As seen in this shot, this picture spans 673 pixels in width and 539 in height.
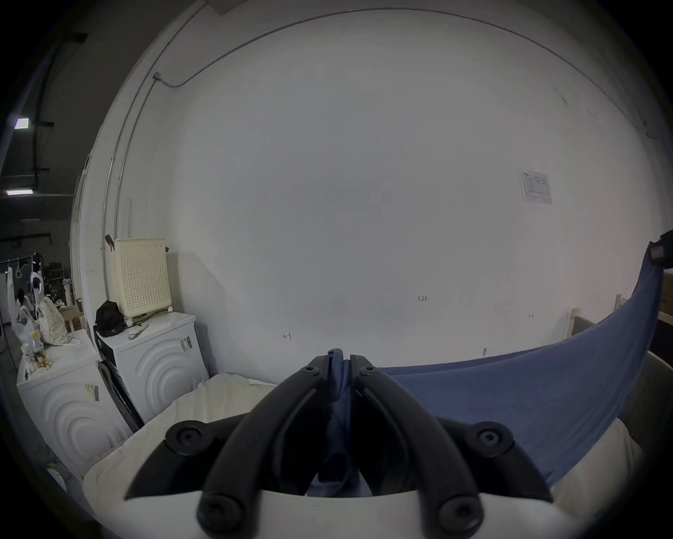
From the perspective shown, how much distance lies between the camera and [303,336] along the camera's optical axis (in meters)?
0.93

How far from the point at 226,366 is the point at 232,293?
53.4 centimetres

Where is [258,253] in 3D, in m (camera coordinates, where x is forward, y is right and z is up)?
(0.954, -0.396, 0.083)

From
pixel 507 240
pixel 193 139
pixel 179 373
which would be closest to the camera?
pixel 507 240

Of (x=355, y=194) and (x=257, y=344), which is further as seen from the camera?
(x=257, y=344)

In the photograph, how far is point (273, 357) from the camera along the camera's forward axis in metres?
0.99

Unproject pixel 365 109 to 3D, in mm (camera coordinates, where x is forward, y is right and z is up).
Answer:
(751, 136, 773)

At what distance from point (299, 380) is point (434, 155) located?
948mm

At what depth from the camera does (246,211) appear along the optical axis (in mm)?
950

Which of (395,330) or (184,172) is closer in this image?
(395,330)

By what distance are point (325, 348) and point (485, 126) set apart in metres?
1.36

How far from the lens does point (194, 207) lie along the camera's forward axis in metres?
1.05

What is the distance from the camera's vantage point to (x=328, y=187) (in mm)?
838

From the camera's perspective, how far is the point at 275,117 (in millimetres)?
859

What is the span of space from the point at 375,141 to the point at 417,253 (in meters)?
0.53

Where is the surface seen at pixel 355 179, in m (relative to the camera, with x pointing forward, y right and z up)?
(0.805, 0.083, 0.392)

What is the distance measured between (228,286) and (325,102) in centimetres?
113.0

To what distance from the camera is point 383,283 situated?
2.700 feet

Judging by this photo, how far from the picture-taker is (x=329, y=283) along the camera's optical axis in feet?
2.88

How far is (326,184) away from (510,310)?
1036mm

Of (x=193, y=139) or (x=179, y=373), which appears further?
(x=193, y=139)

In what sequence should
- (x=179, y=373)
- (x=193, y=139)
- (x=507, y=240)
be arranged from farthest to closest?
(x=193, y=139) > (x=179, y=373) > (x=507, y=240)

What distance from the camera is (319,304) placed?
89.8 centimetres
